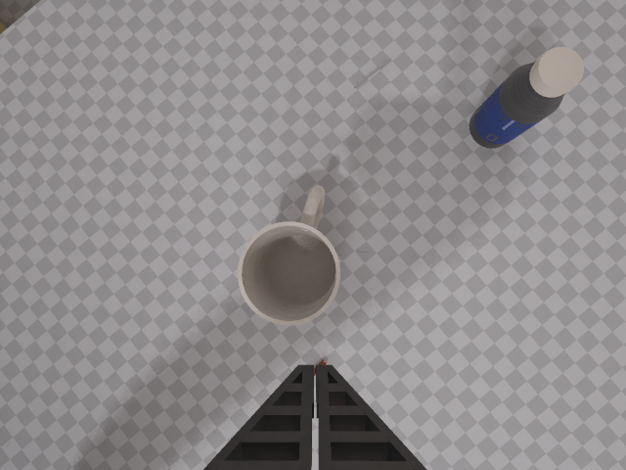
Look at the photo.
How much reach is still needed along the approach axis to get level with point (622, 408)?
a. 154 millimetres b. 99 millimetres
a
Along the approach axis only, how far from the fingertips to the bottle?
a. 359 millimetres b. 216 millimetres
b
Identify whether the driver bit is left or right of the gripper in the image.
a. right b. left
a
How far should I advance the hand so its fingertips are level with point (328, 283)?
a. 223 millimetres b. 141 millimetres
a
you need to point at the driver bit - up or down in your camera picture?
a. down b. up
b
